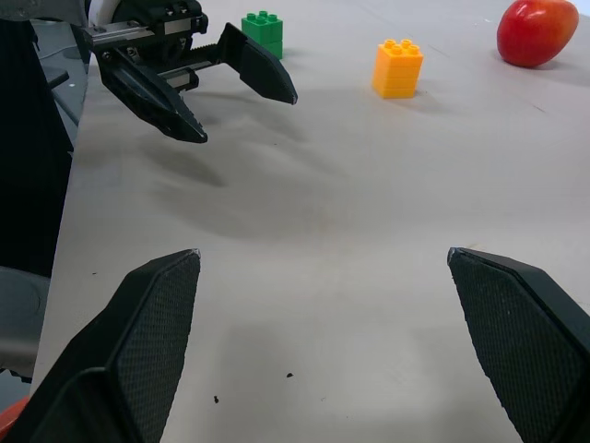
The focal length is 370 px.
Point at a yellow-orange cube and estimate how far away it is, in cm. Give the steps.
Pixel: (398, 67)
Edge pixels: (393, 97), (401, 40)
Apparent span = √((401 - 393)² + (97 - 40)²) = 58 px
Actual span ≈ 5.1 cm
Depth = focal length · actual span / apparent span = 370 · 5.1 / 58 = 32.5 cm
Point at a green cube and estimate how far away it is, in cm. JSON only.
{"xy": [263, 33], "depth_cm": 36.0}
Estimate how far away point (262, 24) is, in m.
0.355
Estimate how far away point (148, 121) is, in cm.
20.7
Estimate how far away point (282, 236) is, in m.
0.195
